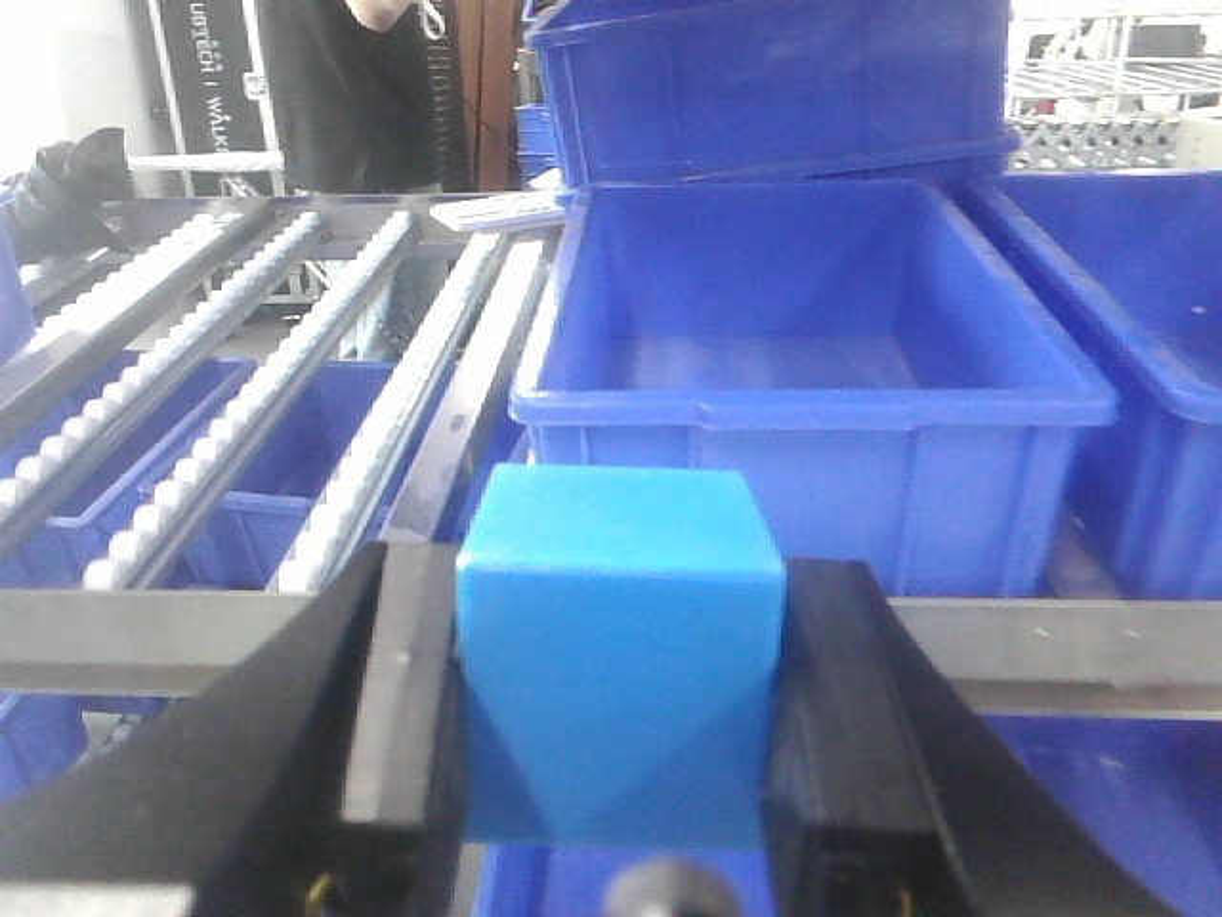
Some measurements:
1. narrower than 13 mm, the blue block seen at (x=621, y=574)? (Y/N)
N.
2. Estimate the distance from the camera to the blue block seen at (x=621, y=574).
About 92 mm.
